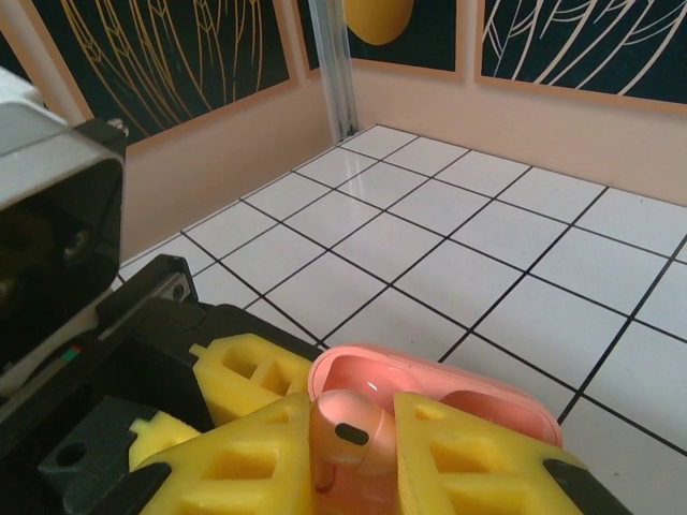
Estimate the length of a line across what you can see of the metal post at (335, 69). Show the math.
Real span ≈ 5.4 cm
Edges: (321, 71), (351, 67)
Apparent span = √((351 − 321)² + (71 − 67)²) = 30 px
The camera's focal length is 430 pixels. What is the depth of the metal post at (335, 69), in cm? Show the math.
Depth = focal length × real span ÷ apparent span = 430 × 5.4 ÷ 30 = 77.4 cm
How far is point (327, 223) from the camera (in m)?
0.558
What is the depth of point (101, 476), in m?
0.088
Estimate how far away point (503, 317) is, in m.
0.398
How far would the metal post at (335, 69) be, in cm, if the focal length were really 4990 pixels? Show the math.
Depth = focal length × real span ÷ apparent span = 4990 × 5.4 ÷ 30 = 898.2 cm
